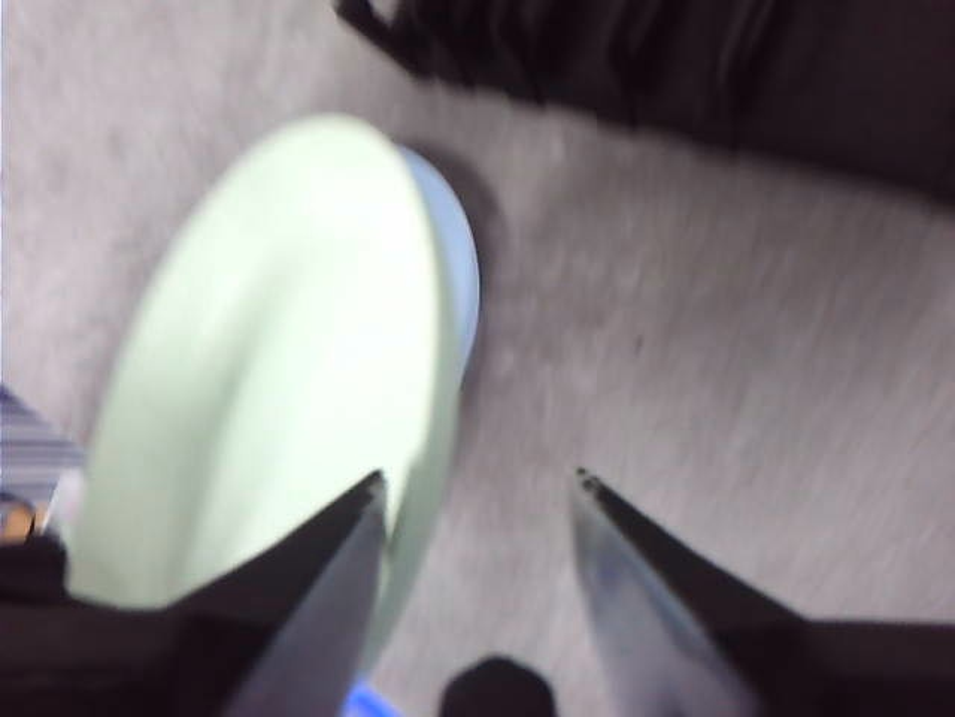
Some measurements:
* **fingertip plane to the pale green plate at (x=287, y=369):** 11.4cm.
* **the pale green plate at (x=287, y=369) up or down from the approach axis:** Down.
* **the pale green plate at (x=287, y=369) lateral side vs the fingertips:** Left.
